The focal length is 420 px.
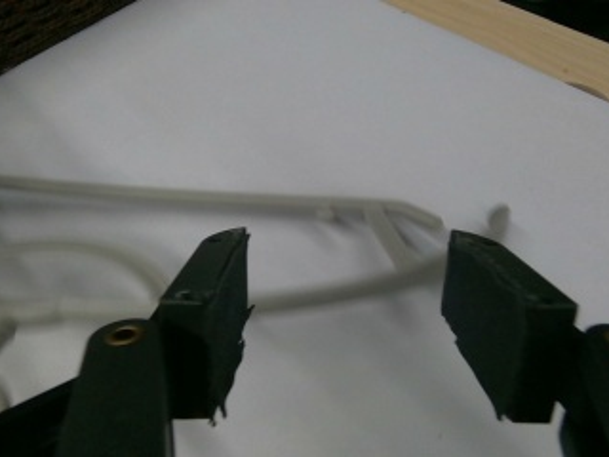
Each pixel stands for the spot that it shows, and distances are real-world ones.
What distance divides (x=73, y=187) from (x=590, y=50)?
16.13 inches

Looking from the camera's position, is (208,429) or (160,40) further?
(160,40)

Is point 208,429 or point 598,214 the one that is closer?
point 208,429

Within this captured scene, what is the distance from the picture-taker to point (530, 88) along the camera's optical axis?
28.9 centimetres

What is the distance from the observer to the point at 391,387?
0.19 m

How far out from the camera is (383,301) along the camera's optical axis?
21.4 centimetres

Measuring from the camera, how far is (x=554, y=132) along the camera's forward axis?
26.7 centimetres

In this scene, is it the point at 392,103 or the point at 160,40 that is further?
the point at 160,40

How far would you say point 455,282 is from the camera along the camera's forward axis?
0.313 ft

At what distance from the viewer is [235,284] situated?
0.09 metres

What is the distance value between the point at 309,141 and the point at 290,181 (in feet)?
0.11

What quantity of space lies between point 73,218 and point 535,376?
257 millimetres

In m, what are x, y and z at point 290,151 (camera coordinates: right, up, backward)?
(-0.009, 0.050, -0.269)

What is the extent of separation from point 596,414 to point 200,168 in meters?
0.24

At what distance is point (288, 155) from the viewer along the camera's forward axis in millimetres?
268

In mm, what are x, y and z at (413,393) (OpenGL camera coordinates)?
(50, -76, -190)

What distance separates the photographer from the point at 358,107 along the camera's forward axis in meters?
0.29

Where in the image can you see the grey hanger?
(189, 198)
